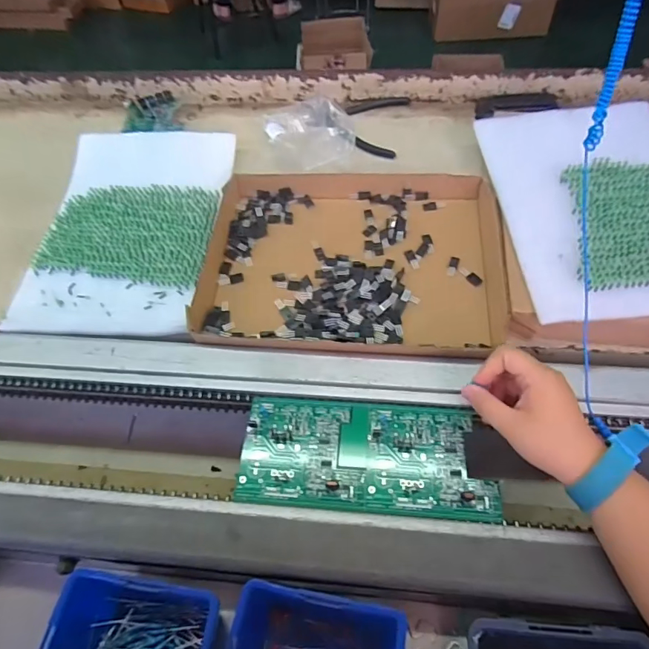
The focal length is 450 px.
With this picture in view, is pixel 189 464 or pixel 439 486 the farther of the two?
pixel 189 464

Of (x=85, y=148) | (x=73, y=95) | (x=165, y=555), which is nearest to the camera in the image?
(x=165, y=555)

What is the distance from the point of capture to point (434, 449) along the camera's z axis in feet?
1.28

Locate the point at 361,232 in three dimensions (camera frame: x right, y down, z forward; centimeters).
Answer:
(4.5, -10.9, 53.5)

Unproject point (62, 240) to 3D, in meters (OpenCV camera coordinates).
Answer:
(-0.321, -0.103, 0.557)

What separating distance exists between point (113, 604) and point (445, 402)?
13.12 inches

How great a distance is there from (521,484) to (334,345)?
0.874ft

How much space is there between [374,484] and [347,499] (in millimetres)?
26

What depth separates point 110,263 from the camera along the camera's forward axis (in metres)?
0.53

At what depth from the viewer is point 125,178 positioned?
0.60 metres

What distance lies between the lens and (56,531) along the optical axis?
35.8 centimetres

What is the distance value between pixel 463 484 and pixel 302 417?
5.96 inches

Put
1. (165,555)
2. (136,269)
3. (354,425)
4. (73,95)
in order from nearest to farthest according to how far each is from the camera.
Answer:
(165,555) < (354,425) < (136,269) < (73,95)

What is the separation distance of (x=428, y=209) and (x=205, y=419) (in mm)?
375

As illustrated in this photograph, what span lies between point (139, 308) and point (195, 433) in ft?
0.55

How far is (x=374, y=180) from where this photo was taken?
0.57 metres

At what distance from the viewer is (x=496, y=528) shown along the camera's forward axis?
346 mm

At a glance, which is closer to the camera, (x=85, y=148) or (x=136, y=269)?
(x=136, y=269)

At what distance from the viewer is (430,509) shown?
364 mm

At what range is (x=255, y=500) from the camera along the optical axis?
375 mm

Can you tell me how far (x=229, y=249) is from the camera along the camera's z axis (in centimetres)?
53.4

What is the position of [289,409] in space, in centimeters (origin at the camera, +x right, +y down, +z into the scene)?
(-3.2, 8.0, 42.2)

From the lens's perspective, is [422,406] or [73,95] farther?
[73,95]
